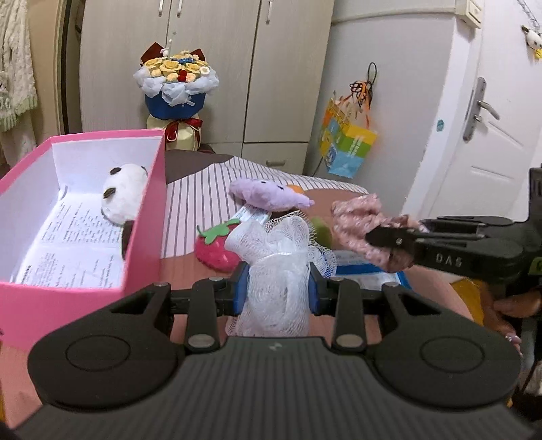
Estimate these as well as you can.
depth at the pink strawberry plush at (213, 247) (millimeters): 268
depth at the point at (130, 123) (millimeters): 859
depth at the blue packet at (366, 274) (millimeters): 286
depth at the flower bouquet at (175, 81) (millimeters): 626
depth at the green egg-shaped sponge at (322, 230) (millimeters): 322
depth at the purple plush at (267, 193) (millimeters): 332
